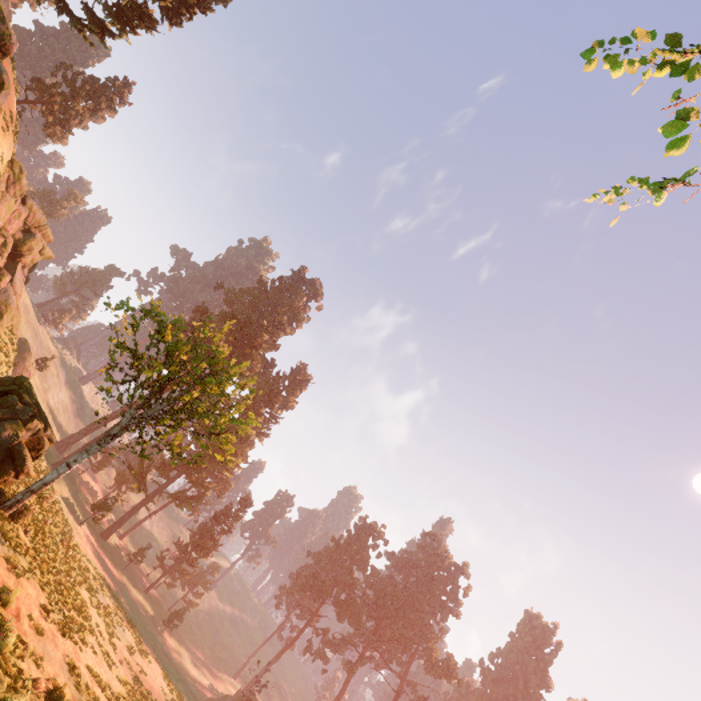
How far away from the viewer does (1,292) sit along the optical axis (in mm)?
26307

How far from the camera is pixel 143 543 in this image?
70.4 meters

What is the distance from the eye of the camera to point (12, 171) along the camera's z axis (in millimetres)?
23991

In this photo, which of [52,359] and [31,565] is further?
[52,359]

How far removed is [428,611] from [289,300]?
50622 mm

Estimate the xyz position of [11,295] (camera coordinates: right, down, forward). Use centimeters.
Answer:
(-2273, -371, 2685)

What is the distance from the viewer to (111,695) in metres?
15.7

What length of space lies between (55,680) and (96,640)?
446 inches

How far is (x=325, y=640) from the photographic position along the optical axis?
58761mm

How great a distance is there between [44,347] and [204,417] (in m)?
67.4

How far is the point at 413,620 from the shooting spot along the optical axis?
205 feet

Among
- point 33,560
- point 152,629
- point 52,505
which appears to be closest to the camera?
point 33,560

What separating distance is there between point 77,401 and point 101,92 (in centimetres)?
5141

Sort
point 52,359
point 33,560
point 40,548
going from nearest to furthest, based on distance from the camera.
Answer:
point 33,560
point 40,548
point 52,359

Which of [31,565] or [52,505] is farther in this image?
[52,505]

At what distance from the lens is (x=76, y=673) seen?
12147 millimetres

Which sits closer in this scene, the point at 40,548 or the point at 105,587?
the point at 40,548

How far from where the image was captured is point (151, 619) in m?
46.3

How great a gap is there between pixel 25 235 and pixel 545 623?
93.4m

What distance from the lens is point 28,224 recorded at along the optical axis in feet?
89.1

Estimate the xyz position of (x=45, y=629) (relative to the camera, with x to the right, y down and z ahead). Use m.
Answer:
(-9.07, 8.24, 12.24)

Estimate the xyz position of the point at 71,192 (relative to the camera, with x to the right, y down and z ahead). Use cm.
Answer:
(-4773, -2690, 6864)

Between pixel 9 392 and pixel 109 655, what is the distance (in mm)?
14575
